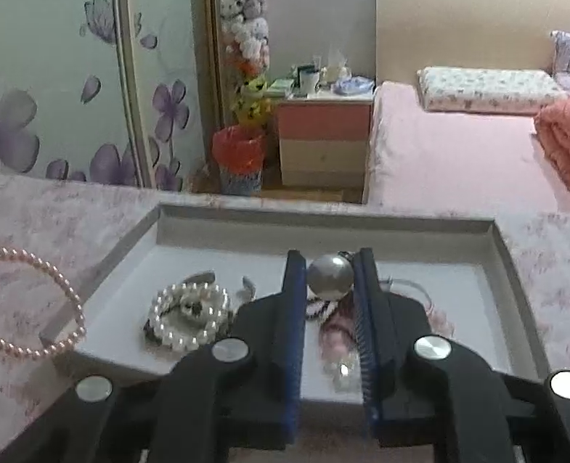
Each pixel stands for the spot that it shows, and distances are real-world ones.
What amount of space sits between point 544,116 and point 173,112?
1.537 meters

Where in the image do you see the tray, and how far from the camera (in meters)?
(514, 300), 0.295 meters

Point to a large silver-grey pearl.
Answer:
(330, 276)

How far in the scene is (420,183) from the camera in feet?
3.922

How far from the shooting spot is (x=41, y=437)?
2.42 inches

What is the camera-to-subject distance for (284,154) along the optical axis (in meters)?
2.140

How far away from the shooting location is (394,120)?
163.4 centimetres

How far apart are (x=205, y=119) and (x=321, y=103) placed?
2.195ft

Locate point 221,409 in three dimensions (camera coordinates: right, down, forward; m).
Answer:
(-0.011, 0.031, 0.073)

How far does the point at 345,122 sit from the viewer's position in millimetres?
1975

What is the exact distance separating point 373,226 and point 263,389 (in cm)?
33.0

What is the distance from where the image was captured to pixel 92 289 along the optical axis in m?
0.334

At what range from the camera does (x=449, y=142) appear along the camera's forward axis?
4.662ft

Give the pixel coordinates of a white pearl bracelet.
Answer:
(187, 316)

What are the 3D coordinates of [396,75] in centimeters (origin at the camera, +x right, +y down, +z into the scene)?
(54.7, -76.8, 206.4)

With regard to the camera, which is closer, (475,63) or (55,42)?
(55,42)

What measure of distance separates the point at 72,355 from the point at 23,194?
0.390m

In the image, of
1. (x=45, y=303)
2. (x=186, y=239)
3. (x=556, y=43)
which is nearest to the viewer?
(x=45, y=303)

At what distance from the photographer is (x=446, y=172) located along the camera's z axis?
4.065 ft

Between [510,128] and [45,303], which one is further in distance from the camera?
[510,128]
